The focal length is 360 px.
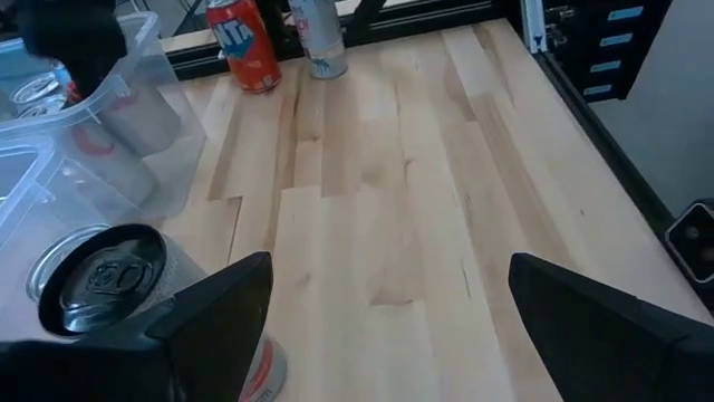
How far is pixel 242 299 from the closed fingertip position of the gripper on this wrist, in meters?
0.045

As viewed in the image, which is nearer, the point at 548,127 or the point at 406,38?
the point at 548,127

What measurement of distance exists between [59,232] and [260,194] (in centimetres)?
17.9

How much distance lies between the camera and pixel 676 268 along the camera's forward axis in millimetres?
265

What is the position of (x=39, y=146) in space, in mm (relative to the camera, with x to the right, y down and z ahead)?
(-220, -40, 246)

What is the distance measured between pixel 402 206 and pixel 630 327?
0.925 feet

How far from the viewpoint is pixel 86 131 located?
32.6 centimetres

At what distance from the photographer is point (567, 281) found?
0.083 meters

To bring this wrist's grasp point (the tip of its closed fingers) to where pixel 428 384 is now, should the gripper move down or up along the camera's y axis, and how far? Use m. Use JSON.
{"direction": "down", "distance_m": 0.104}

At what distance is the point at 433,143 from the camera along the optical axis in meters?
0.392

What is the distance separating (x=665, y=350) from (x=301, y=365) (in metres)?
0.249

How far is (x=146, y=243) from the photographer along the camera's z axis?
0.535 feet

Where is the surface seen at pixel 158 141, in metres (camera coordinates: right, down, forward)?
(-0.218, -0.068, 0.389)

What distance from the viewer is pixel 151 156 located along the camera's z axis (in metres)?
0.433

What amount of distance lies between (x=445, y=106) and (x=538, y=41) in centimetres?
16.6

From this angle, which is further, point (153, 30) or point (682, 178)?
point (682, 178)

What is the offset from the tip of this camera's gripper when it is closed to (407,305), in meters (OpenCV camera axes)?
(0.027, 0.060, 0.174)

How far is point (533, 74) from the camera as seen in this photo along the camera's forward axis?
17.31 inches

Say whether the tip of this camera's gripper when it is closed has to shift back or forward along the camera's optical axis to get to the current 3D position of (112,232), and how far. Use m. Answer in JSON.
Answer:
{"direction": "forward", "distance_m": 0.059}

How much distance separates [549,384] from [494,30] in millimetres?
469

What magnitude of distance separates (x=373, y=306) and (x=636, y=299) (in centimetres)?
22.7

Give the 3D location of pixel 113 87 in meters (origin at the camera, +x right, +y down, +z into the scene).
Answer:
(-0.202, -0.096, 0.293)

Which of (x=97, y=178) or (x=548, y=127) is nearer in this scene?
(x=97, y=178)

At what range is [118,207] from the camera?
383mm

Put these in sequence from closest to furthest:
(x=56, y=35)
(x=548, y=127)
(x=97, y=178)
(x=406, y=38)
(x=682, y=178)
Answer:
(x=56, y=35)
(x=97, y=178)
(x=548, y=127)
(x=406, y=38)
(x=682, y=178)

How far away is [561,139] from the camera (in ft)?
1.196

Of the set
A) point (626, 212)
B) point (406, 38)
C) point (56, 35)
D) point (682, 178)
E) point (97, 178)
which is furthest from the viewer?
point (682, 178)
